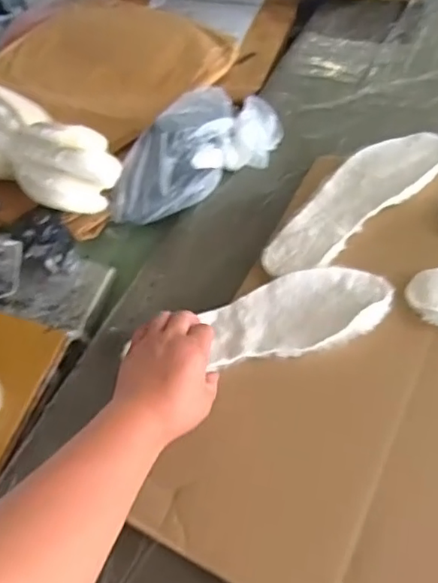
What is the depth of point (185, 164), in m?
0.707
